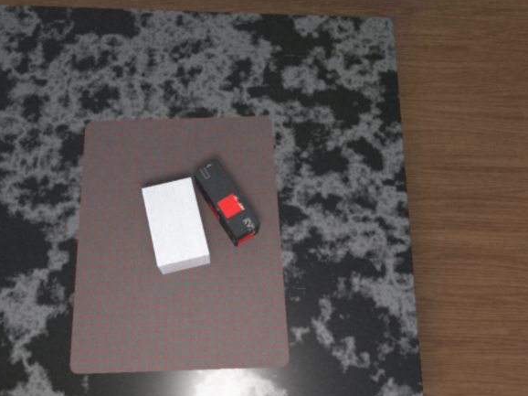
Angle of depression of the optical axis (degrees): 70
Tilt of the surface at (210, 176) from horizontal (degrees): 0
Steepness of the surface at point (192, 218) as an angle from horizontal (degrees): 0
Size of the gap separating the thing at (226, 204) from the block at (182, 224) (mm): 9
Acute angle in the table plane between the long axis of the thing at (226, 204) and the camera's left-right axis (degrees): 56
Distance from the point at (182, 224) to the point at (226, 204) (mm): 73
